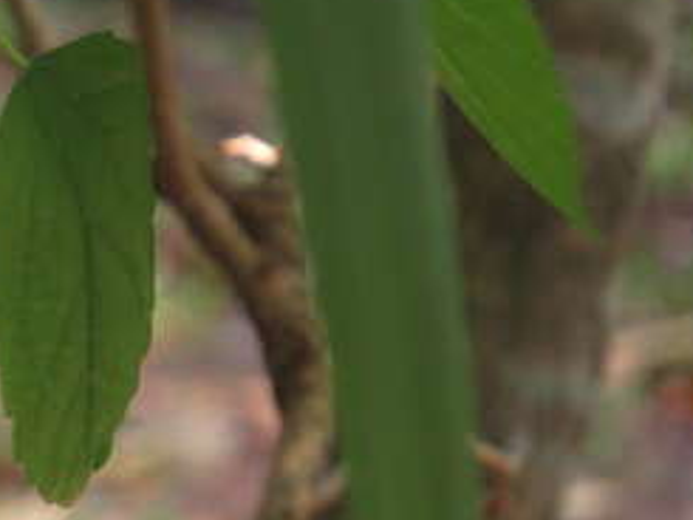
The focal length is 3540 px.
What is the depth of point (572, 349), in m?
1.378
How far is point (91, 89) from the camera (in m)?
0.804
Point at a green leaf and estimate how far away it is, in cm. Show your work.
Location: (69, 255)
Endpoints: (57, 498), (80, 40)
Apparent size = √((80 - 57)² + (498 - 40)²) = 459 px
Actual size ≈ 10.5 cm
Distance = focal length · actual size / apparent size = 3540 · 10.5 / 459 = 81.0 cm
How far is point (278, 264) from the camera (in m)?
1.174
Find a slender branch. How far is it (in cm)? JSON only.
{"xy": [159, 66], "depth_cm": 113.3}
